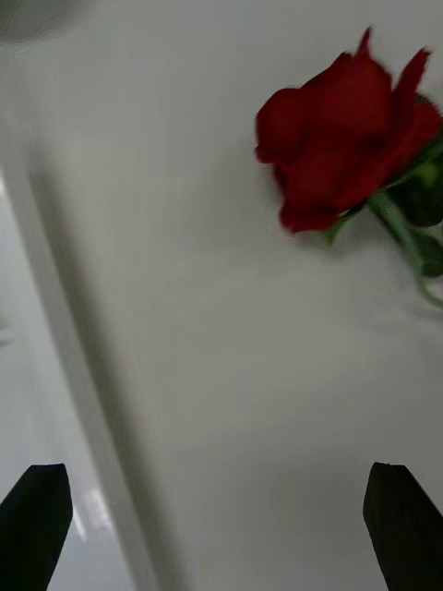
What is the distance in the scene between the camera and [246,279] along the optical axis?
217 mm

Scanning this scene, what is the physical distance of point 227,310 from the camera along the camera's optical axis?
0.218m

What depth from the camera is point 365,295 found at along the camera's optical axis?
0.217 meters

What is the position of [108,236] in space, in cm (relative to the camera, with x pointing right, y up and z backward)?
(-6.6, 3.5, -21.5)

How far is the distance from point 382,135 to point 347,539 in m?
0.238

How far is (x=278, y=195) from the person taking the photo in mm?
212

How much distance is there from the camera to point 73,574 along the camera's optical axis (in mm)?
222

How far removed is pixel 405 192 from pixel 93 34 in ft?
0.646

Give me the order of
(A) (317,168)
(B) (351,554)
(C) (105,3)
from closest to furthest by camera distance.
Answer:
(A) (317,168) < (C) (105,3) < (B) (351,554)

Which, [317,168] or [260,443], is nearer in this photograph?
[317,168]

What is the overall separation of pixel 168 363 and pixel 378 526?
0.480ft

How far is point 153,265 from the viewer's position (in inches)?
8.52

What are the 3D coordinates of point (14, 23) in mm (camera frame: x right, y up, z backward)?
(-118, 156, -205)

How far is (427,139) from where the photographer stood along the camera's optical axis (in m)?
0.156

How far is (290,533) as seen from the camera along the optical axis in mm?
230

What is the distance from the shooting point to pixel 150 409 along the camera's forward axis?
22.4 cm

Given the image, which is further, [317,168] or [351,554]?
[351,554]

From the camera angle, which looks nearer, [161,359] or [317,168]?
[317,168]

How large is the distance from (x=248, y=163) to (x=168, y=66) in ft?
0.238

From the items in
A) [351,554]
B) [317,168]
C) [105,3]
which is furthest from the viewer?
[351,554]

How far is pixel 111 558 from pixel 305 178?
214 millimetres

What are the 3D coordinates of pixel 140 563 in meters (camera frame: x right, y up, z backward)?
(-0.043, -0.147, -0.196)

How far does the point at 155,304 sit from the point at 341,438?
142 mm
